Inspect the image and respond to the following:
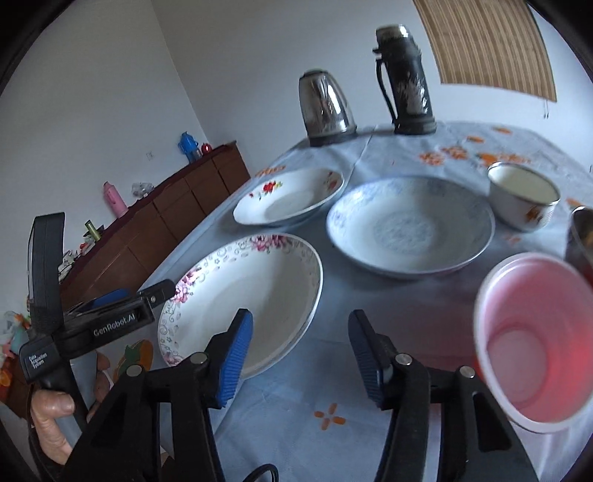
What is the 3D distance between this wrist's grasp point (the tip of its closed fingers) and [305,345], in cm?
5.2

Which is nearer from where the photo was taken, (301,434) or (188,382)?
(188,382)

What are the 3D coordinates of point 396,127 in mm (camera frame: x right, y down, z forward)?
(280, -365, 535)

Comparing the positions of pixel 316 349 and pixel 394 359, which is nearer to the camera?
pixel 394 359

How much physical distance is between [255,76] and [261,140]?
2.357ft

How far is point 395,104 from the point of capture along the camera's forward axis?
492mm

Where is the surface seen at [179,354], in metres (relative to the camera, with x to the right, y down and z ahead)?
(-0.110, 0.092, 0.176)

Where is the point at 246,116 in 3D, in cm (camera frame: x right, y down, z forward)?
(-54.5, -145.1, 201.8)

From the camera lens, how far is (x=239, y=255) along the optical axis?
265 millimetres

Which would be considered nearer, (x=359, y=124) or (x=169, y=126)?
(x=359, y=124)

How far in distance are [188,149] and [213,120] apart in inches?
18.11

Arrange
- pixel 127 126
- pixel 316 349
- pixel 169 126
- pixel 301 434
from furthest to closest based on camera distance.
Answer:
pixel 169 126 → pixel 127 126 → pixel 316 349 → pixel 301 434

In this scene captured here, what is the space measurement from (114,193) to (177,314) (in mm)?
2011

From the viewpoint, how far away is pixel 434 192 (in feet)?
0.78

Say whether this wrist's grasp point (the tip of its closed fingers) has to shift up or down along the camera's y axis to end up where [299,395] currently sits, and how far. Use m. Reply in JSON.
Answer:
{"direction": "down", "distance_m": 0.061}

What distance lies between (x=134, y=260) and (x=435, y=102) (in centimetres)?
268.7

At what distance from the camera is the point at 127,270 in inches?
56.15

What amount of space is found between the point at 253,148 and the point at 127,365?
247.9 cm

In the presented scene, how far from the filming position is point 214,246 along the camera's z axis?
343mm

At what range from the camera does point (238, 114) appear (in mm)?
2023

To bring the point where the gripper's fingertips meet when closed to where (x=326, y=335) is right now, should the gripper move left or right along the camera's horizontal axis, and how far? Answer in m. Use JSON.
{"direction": "right", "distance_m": 0.021}

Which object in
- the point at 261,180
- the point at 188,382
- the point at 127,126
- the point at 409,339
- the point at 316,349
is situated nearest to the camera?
the point at 188,382

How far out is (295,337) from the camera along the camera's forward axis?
5.66 inches

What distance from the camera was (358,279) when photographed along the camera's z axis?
0.658 feet

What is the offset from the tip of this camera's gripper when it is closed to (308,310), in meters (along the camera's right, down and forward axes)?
(0.006, 0.005, 0.036)

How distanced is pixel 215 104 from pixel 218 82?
27.8cm

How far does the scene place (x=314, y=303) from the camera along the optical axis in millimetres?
157
